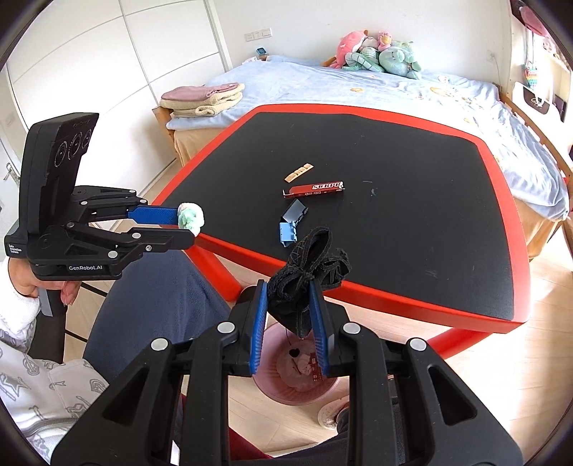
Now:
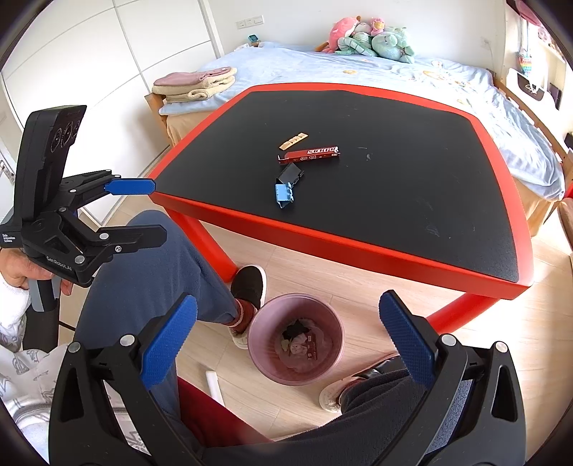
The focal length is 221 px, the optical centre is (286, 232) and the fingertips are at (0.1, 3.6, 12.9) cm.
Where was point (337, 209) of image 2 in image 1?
[339, 250]
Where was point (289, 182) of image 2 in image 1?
[293, 220]
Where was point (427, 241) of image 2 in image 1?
[425, 283]
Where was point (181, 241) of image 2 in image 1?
[188, 270]
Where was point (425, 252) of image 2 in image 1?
[421, 294]
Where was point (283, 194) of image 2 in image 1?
[287, 234]
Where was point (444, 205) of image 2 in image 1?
[445, 245]
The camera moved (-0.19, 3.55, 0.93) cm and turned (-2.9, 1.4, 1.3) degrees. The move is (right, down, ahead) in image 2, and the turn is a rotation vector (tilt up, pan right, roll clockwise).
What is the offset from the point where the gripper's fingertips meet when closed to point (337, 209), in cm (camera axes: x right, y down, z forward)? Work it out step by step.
In image 1: (339, 250)
Lens distortion: small
Corrected for the turn = (339, 250) rotated by (2.9, -1.4, -1.3) degrees = (333, 238)
Disparity in y = 238 - 209 = 29 px
Pixels from centre = 238 - 232 = 6 px
Depth = (focal length · move down - pixels from centre · move ahead) / disparity = (221 · 3.55 - 6 · 0.93) / 29 = (784.55 - 5.58) / 29 = 778.97 / 29 = 26.9 cm
Right of the camera ≈ 6.4 cm
Down from the camera ≈ -2.8 cm
From the fingertips = (right, down, depth) - fingertips = (6.4, -2.8, 26.9) - (0.1, 3.6, 12.9) = (6.3, -6.4, 14.0) cm
Between the fingers? no
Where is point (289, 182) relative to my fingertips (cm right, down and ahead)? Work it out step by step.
In image 1: (293, 220)
Lens distortion: small
Corrected for the turn = (293, 220) rotated by (2.9, -1.4, -1.3) degrees = (287, 209)
Disparity in y = 209 - 182 = 27 px
Pixels from centre = 209 - 232 = -23 px
Depth = (focal length · move down - pixels from centre · move ahead) / disparity = (221 · 3.55 - (-23) · 0.93) / 27 = (784.55 - (-21.39)) / 27 = 805.94 / 27 = 29.8 cm
Right of the camera ≈ 0.5 cm
Down from the camera ≈ -6.9 cm
From the fingertips = (right, down, depth) - fingertips = (0.5, -6.9, 29.8) - (0.1, 3.6, 12.9) = (0.4, -10.5, 16.9) cm
Between the fingers? no
